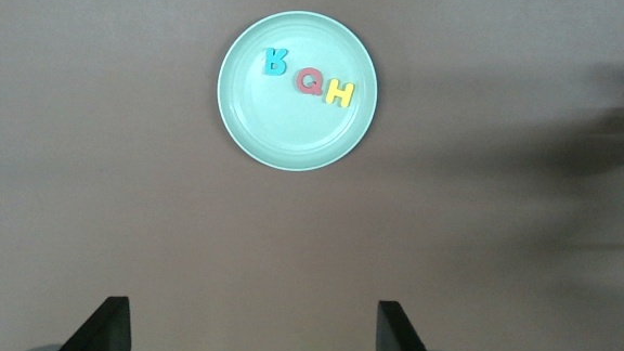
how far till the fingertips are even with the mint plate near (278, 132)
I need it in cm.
40.5cm.
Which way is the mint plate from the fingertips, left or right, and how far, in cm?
Right 0.7cm.
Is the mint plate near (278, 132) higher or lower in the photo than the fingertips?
Higher.
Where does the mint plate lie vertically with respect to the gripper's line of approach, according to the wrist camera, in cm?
Up 6.7cm.
